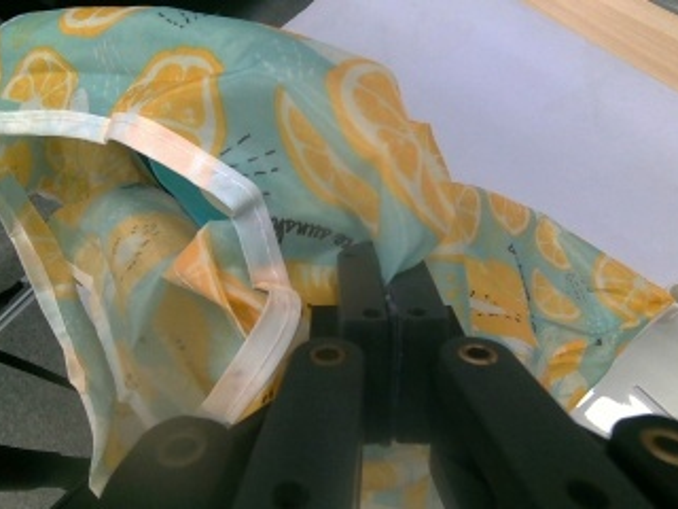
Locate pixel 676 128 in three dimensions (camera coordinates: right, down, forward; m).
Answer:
(0.244, -0.091, 0.332)

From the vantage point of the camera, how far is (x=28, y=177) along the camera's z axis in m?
0.152

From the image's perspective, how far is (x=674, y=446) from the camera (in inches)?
2.14

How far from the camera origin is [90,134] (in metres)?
0.110

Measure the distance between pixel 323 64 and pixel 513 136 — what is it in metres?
0.276

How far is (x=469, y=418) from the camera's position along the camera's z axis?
0.202 feet

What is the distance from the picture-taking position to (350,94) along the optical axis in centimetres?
12.9

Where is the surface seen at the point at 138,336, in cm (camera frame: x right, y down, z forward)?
(-4.9, 2.0, 11.2)

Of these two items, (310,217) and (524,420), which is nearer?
(524,420)

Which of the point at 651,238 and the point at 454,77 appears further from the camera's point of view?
the point at 454,77

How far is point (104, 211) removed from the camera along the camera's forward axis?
147mm

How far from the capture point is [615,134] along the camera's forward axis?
1.125 ft

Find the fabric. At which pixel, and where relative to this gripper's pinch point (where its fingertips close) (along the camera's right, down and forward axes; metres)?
(365, 117), offset (-0.001, -0.044, 0.015)

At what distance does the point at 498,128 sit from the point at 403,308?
326 mm

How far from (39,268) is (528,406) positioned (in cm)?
15.0

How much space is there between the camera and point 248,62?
0.401ft

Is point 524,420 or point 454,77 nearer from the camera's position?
point 524,420

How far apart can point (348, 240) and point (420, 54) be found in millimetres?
355
